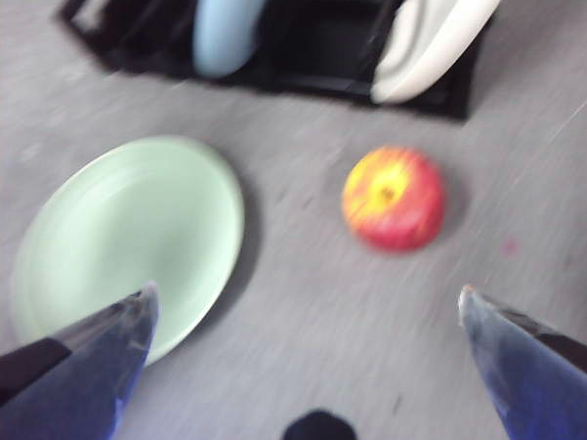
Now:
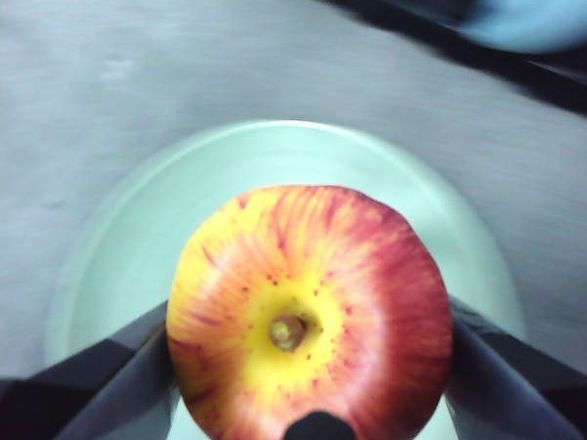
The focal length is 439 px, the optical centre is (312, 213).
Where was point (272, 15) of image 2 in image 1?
[116, 93]
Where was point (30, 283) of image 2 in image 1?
[5, 282]
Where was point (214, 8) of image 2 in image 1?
[81, 99]
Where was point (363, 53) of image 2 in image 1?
[171, 99]
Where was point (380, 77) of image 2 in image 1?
[182, 109]
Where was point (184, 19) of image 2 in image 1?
[64, 111]
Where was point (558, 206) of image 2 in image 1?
[278, 145]
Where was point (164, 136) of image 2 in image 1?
[66, 179]
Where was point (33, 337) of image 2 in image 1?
[14, 309]
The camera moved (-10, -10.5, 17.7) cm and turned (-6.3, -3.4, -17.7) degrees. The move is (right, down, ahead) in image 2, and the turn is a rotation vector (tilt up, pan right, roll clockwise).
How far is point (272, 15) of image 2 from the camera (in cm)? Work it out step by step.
Same point in image 1: (116, 93)
Lens distortion: small
With the camera's turn undone = (116, 93) rotated by (6.3, 3.4, 17.7) degrees = (192, -9)
Disparity in x = 192 - 272 = -80 px
Pixels from centre = 192 - 312 = -120 px
Depth = (focal length · move right - pixels from centre · move ahead) / disparity = (439 · (-10) - (-120) · 17.7) / (-80) = (-4390 - (-2124)) / (-80) = -2266 / (-80) = 28.3 cm
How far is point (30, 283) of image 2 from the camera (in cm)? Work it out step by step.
Same point in image 1: (5, 282)
Lens distortion: small
With the camera's turn undone = (5, 282) rotated by (6.3, 3.4, 17.7) degrees = (43, 144)
Disparity in y = 144 - 283 = -139 px
Pixels from centre = 144 - 213 = -69 px
Depth = (focal length · move down - pixels from centre · move ahead) / disparity = (439 · (-10.5) - (-69) · 17.7) / (-139) = (-4609.5 - (-1221.3)) / (-139) = -3388.2 / (-139) = 24.4 cm
